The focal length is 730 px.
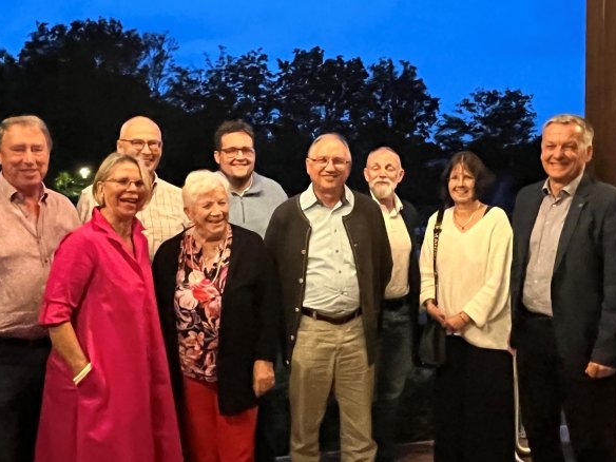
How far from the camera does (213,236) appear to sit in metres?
2.76

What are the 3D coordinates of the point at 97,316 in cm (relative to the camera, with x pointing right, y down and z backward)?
(-71, 29, -247)

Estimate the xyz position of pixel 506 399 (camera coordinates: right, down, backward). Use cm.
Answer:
(85, 72, -315)

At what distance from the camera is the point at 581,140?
9.64ft

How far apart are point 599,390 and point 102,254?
78.1 inches

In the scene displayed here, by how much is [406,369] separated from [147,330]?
149 cm

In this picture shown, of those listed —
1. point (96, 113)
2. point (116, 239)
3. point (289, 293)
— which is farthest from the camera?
point (96, 113)

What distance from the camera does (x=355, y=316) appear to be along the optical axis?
3.17 meters

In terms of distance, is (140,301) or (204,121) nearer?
(140,301)

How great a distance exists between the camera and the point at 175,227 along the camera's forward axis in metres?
3.22

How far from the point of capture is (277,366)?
415 centimetres

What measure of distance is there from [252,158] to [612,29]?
171cm

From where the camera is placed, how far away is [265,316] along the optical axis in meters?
2.83

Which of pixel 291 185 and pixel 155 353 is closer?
pixel 155 353

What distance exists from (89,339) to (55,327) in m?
0.12

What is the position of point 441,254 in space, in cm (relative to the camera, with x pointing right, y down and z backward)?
(58, 10, -321)

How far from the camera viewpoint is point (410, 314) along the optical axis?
3532mm

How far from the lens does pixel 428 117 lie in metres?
16.1

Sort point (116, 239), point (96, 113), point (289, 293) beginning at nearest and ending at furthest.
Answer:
point (116, 239), point (289, 293), point (96, 113)

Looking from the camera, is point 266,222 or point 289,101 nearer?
point 266,222

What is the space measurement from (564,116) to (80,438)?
7.23 ft

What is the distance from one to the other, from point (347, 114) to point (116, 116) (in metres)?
5.49

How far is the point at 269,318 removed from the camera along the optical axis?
112 inches
